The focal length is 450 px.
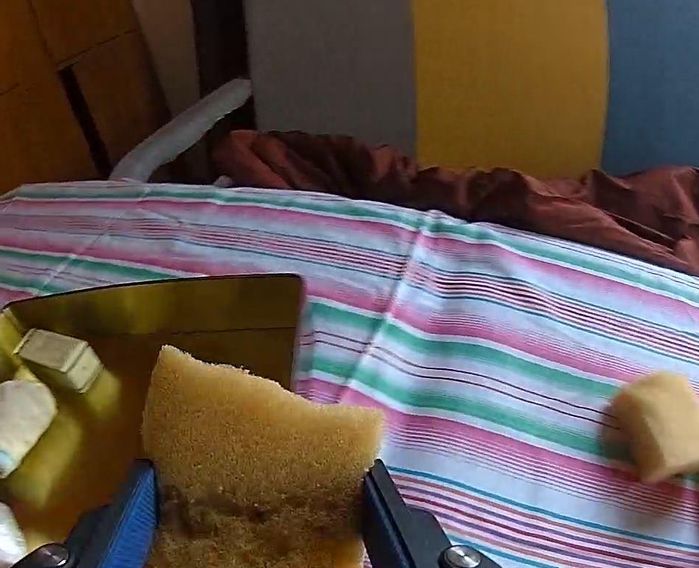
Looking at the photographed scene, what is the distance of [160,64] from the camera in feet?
4.087

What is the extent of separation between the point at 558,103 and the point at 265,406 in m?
0.857

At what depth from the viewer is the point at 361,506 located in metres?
0.101

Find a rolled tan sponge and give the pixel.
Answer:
(662, 423)

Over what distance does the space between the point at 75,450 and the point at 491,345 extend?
29.8 centimetres

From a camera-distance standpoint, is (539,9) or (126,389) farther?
(539,9)

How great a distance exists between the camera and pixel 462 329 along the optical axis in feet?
1.036

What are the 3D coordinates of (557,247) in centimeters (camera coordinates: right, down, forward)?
(19.3, -3.8, 38.3)

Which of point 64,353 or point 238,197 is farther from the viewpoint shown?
point 238,197

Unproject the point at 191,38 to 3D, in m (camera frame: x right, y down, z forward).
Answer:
(-0.429, -0.764, 1.165)

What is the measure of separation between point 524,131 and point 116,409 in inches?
32.56

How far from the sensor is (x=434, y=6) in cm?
73.4

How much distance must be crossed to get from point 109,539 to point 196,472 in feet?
0.108

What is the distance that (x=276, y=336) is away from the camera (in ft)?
1.032

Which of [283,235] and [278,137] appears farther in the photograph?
[278,137]

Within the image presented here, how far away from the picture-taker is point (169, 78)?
4.173ft

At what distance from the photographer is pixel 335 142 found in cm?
56.5

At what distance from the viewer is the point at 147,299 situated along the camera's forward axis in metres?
0.308
